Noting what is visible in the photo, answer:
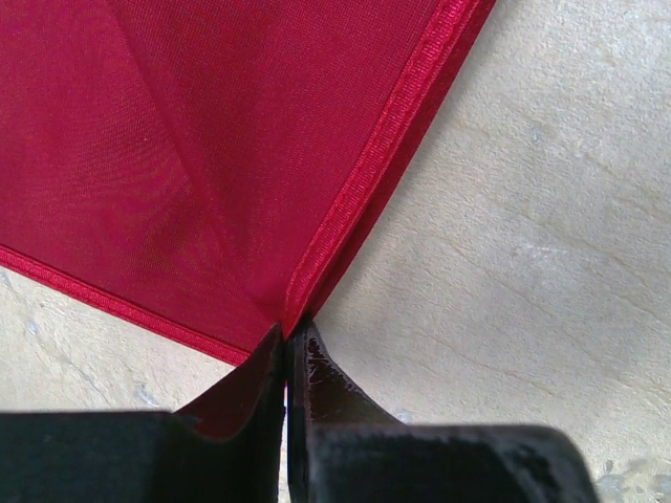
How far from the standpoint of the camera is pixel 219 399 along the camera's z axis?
3.38 inches

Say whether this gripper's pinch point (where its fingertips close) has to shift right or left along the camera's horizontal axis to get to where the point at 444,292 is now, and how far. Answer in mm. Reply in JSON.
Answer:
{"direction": "right", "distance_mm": 47}

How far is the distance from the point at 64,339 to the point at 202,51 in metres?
0.124

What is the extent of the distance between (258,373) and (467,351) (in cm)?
7.7

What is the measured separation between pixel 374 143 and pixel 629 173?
0.219ft

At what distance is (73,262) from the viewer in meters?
0.158

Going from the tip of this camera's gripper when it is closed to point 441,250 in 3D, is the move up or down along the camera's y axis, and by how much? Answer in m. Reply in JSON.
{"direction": "up", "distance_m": 0.026}

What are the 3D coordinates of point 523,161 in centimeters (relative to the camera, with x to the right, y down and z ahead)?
(5.0, -2.4, 12.2)

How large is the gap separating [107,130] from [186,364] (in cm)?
8.7

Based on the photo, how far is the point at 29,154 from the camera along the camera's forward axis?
0.473 ft

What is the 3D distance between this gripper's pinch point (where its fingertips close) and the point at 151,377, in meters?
0.068

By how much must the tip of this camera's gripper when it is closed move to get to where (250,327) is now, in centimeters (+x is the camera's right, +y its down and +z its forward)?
(-1.7, 0.0, 1.0)

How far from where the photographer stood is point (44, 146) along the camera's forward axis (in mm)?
142

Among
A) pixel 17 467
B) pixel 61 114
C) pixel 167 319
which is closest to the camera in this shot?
pixel 17 467

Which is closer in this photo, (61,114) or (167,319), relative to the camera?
(61,114)

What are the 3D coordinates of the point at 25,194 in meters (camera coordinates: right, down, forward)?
(-0.107, -0.020, 0.150)

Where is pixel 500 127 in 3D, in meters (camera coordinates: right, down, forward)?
(0.043, -0.032, 0.119)

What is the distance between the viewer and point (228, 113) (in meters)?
0.127

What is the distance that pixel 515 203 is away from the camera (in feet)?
0.416

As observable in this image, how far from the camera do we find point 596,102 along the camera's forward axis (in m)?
0.114

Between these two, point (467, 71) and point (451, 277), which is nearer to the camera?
point (467, 71)

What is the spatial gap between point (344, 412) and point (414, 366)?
78 mm

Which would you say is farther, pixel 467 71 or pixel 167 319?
pixel 167 319

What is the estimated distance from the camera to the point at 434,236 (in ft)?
0.439

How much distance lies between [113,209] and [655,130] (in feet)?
0.520

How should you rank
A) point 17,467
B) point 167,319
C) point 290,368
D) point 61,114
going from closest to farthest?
1. point 17,467
2. point 290,368
3. point 61,114
4. point 167,319

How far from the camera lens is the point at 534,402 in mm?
153
